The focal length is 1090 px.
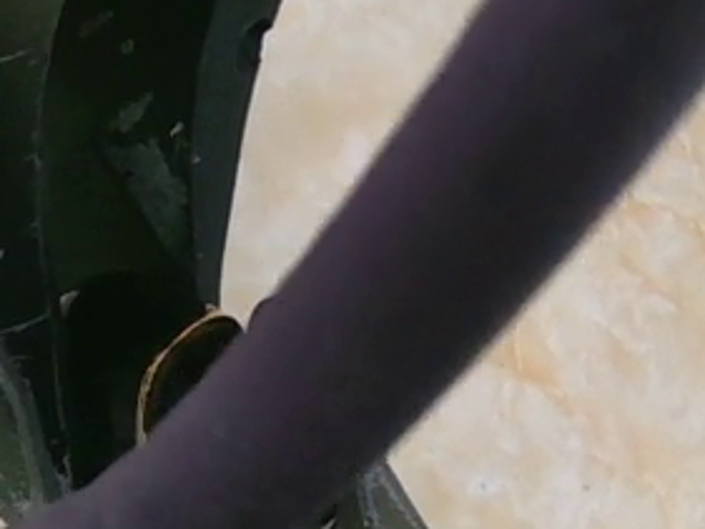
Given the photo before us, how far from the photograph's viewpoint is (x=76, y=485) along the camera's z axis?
0.534ft

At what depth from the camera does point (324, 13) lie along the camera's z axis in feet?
1.549

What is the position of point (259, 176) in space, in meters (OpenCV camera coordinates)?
(-0.038, -0.036, 0.449)

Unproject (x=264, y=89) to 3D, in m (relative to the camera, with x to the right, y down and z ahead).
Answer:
(-0.037, -0.073, 0.455)

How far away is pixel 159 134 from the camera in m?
0.158

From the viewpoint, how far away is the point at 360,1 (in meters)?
0.480

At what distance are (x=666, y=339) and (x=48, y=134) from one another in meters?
0.418

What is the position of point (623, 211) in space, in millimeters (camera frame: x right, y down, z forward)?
(130, -25, 527)

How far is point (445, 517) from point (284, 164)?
0.543ft

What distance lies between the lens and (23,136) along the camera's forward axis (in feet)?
0.412

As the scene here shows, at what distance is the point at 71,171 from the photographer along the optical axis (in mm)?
164

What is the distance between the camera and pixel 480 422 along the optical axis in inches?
18.83

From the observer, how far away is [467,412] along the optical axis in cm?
47.7

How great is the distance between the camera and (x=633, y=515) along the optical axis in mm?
506
